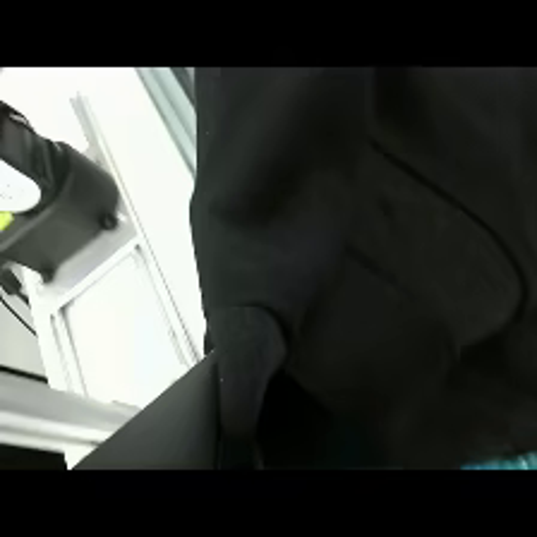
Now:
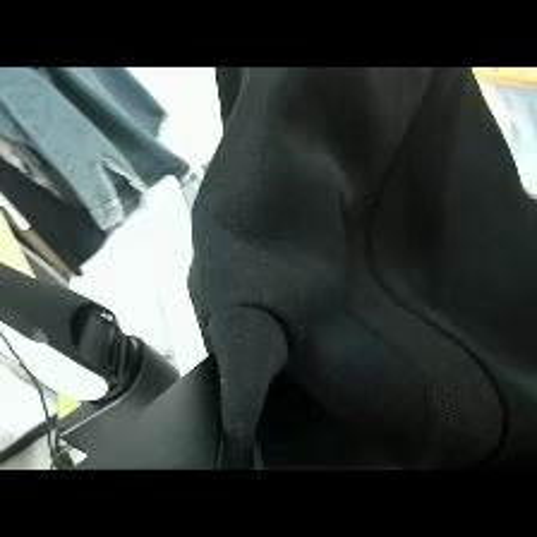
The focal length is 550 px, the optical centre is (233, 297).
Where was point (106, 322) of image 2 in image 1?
[25, 127]
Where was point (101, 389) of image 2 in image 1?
[35, 196]
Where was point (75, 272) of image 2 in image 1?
out of view
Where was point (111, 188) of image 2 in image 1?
out of view
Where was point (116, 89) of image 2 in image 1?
out of view
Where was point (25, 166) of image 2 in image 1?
out of view
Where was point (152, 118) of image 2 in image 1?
out of view
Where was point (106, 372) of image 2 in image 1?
[35, 180]
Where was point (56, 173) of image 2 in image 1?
out of view
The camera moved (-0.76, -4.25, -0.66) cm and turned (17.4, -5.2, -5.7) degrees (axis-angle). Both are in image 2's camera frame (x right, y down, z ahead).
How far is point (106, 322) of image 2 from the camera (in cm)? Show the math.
In image 1: (25, 127)
Lens distortion: small
Without the rotation = (25, 127) rotated by (-17.4, 5.2, 5.7) degrees = (97, 285)
Parallax in y = 285 - 322 = -37 px
Pixels from centre = 285 - 297 = -12 px
Depth = (focal length * move down - pixels from centre * move ahead) / parallax = (550 * (-4.25) - (-12) * (-0.66)) / (-37) = (-2337.5 - 7.92) / (-37) = -2345.42 / (-37) = 63.4 cm
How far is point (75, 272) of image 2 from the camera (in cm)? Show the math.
In image 1: out of view, so can't triangulate
Estimated depth: about 109.5 cm
